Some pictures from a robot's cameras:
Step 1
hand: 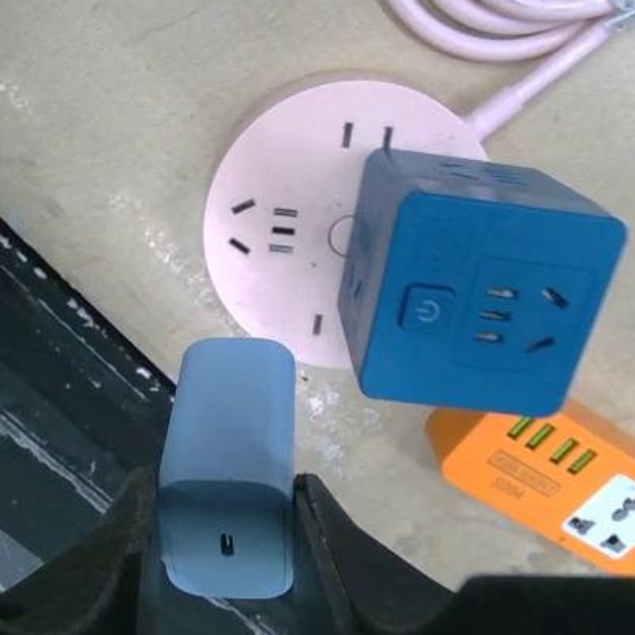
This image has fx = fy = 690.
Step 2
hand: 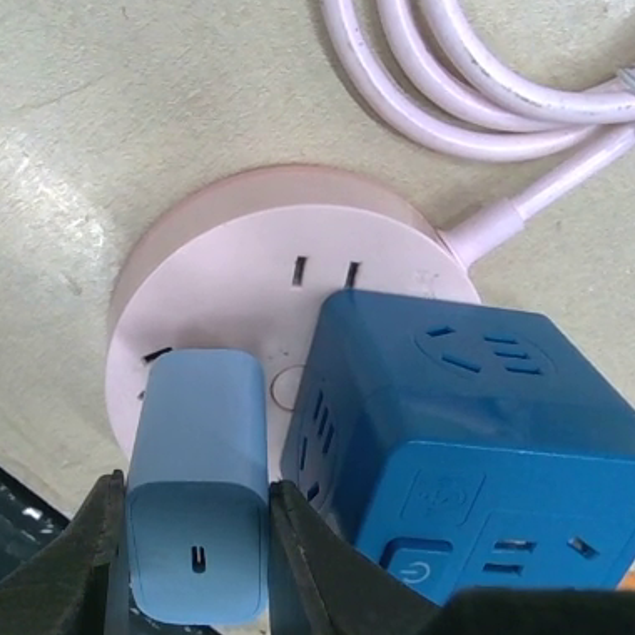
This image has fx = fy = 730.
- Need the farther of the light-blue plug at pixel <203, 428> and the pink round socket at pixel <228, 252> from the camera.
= pink round socket
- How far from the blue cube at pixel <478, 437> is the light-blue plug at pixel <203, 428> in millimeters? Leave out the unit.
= 51
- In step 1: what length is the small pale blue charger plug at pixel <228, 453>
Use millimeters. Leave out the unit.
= 58
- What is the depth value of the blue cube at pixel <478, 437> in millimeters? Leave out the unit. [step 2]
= 127
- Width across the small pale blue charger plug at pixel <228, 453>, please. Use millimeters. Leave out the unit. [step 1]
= 26
